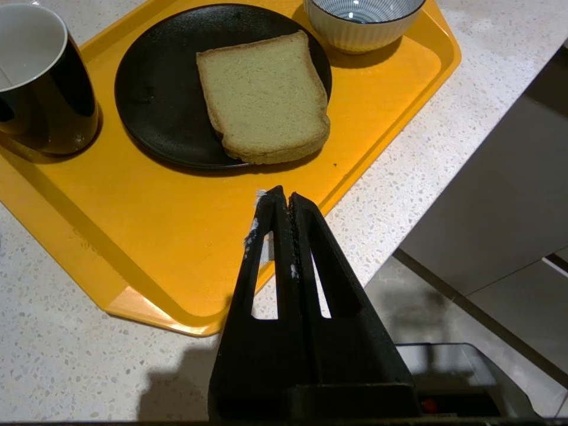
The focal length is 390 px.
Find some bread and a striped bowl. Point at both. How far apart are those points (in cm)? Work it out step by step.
Bread: pixel (265, 97), depth ≈ 34.7 cm
Striped bowl: pixel (362, 24), depth ≈ 33.8 cm
Difference in the image plane ≈ 10.5 cm
Depth difference = 34.7 - 33.8 = 0.9 cm
Distance = √(difference in the image plane² + depth difference²) = √(10.5² + 0.9²) = 10.5 cm
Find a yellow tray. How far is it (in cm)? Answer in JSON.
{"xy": [155, 236], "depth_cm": 31.8}
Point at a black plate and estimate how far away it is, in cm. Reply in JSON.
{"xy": [150, 101], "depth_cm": 36.5}
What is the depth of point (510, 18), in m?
0.43
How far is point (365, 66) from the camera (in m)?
0.40
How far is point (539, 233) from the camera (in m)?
0.72
